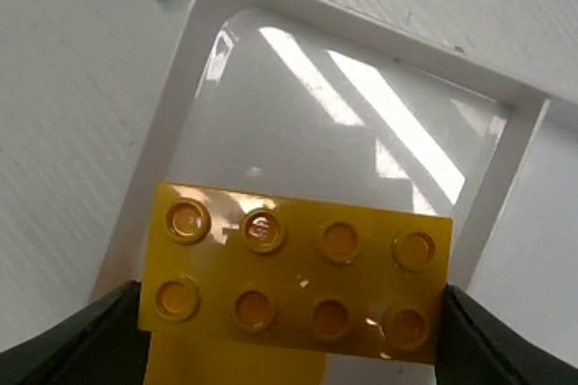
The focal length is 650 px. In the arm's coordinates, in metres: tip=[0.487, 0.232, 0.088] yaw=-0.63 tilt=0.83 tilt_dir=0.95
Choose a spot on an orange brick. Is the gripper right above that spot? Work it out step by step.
Orange brick: at (297, 292)
Where the gripper would land: (292, 298)
Offset right in the image ~ 0.001 m
Offset up in the image ~ 0.003 m
Image right, in the arm's axes = (cos(yaw), sin(yaw)) = (cos(-0.63), sin(-0.63)) = (0.808, -0.589)
Image up, in the arm's axes = (-sin(yaw), cos(yaw)) = (0.589, 0.808)
Move = offset right * image right + offset up * image up = 0.001 * (0.808, -0.589) + 0.003 * (0.589, 0.808) = (0.003, 0.002) m
New position = tip + move = (0.487, 0.232) + (0.003, 0.002) = (0.490, 0.234) m
Distance to move = sqrt(0.003**2 + 0.002**2) = 0.004 m
Lined up (within 0.02 m)? 0.004 < 0.02, so yes
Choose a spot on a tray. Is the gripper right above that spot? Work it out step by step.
Tray: at (517, 119)
Where the gripper would land: (292, 298)
Offset right in the image ~ 0.069 m
Offset up in the image ~ 0.048 m
Image right, in the arm's axes = (cos(yaw), sin(yaw)) = (cos(-0.63), sin(-0.63)) = (0.808, -0.589)
Image up, in the arm's axes = (-sin(yaw), cos(yaw)) = (0.589, 0.808)
Move = offset right * image right + offset up * image up = 0.069 * (0.808, -0.589) + 0.048 * (0.589, 0.808) = (0.084, -0.002) m
New position = tip + move = (0.487, 0.232) + (0.084, -0.002) = (0.571, 0.230) m
Distance to move = sqrt(0.084**2 + (-0.002)**2) = 0.084 m
Lined up (within 0.02 m)? 0.084 >= 0.02, so no
